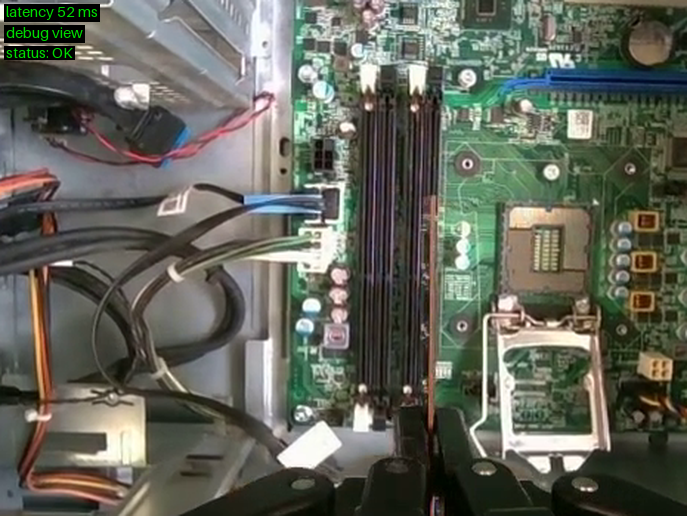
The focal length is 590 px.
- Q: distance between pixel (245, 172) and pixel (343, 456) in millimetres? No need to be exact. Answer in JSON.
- {"estimate_mm": 145}
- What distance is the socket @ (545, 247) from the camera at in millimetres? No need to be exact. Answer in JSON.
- {"estimate_mm": 264}
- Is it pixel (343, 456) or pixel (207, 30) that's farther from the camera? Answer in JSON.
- {"estimate": "pixel (343, 456)"}
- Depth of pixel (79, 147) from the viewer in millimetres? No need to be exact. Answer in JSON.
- {"estimate_mm": 283}
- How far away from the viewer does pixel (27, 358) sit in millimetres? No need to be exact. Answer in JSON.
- {"estimate_mm": 299}
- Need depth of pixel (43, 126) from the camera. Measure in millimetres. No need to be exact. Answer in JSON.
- {"estimate_mm": 249}
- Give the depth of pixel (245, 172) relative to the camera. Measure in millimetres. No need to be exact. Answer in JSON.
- {"estimate_mm": 282}
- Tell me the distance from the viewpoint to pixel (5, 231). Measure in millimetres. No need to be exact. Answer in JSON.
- {"estimate_mm": 286}
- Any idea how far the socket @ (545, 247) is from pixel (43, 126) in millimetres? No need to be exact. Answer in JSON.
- {"estimate_mm": 224}
